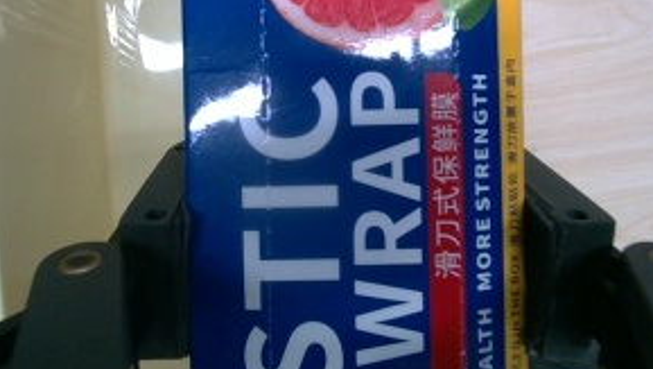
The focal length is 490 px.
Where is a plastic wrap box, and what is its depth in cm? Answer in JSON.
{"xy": [346, 150], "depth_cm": 7.8}
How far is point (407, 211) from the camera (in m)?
0.08
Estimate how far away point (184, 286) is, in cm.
7.5
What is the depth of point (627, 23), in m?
0.38
